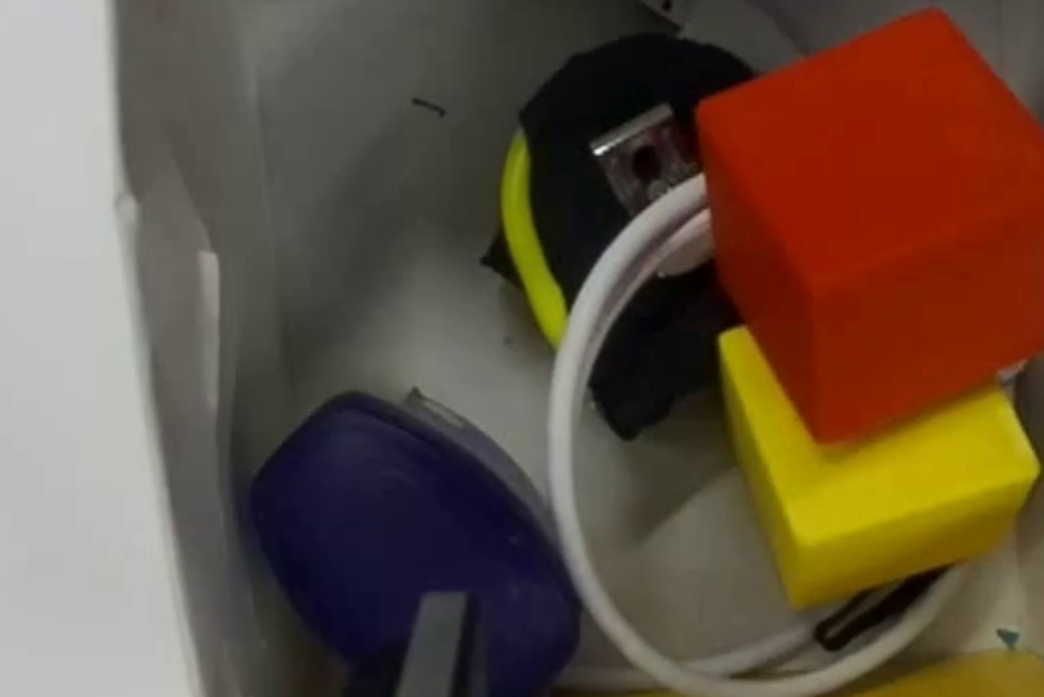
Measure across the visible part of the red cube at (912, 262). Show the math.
Real size: about 6.8 cm
Endpoints: (825, 50), (965, 392)
Apparent size = sqrt((965 - 825)^2 + (392 - 50)^2) = 370 px
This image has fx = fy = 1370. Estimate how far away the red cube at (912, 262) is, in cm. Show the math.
Distance from the camera = focal length * real size / apparent size = 1370 * 6.8 / 370 = 25.2 cm
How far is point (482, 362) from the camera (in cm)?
32.1
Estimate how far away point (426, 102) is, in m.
0.313
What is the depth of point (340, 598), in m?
0.257
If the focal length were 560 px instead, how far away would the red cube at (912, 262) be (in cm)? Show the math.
Distance from the camera = focal length * real size / apparent size = 560 * 6.8 / 370 = 10.3 cm
